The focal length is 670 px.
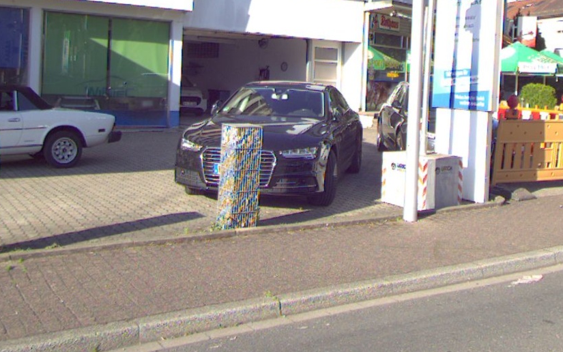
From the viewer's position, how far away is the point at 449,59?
8.81 meters

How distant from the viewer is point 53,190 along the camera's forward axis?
831cm

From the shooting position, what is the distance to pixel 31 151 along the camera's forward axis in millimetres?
11513

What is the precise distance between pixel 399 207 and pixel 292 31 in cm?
1317

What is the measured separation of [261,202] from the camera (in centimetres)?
786

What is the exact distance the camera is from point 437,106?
9.10 meters

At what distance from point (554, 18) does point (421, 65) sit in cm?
7308

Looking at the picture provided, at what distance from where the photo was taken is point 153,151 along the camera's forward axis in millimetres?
12239

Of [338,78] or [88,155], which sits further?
[338,78]

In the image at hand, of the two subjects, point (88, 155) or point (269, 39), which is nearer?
point (88, 155)

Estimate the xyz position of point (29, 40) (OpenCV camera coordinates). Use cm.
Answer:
(-611, -315, 1608)

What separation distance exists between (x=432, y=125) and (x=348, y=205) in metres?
2.07

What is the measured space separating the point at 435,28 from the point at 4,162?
6924mm

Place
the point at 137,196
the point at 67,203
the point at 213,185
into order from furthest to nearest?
the point at 137,196
the point at 67,203
the point at 213,185

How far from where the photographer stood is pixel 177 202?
309 inches

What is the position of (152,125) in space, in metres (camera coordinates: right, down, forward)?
(-3.32, -1.26, 17.38)

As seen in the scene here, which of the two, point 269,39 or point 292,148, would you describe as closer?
point 292,148

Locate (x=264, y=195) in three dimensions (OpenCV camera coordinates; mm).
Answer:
(-204, 219, 8292)

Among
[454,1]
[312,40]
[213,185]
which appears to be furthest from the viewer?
[312,40]

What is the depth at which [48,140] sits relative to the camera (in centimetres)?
1049

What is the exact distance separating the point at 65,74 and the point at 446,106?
36.1 feet

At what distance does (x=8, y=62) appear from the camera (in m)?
16.0

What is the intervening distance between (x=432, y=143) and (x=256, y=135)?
2959 mm
